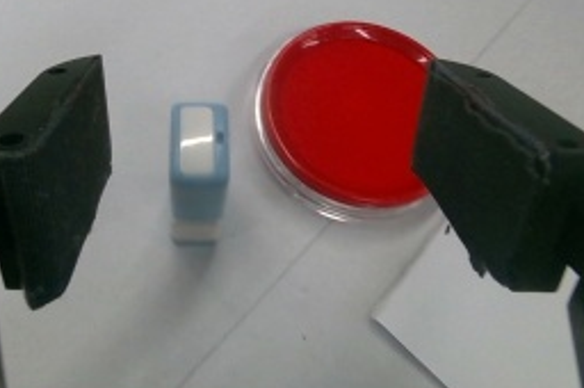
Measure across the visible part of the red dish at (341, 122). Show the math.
Actual span ≈ 7.8 cm
Edges: (338, 220), (345, 21)
Span in the image = sqrt((345 - 338)^2 + (220 - 21)^2) = 199 px
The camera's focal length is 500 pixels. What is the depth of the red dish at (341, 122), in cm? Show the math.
Depth = focal length * actual span / span in the image = 500 * 7.8 / 199 = 19.6 cm
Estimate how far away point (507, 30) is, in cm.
21.9
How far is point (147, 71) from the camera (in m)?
0.197
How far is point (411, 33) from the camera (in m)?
0.215
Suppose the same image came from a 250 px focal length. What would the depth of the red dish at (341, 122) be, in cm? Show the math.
Depth = focal length * actual span / span in the image = 250 * 7.8 / 199 = 9.8 cm
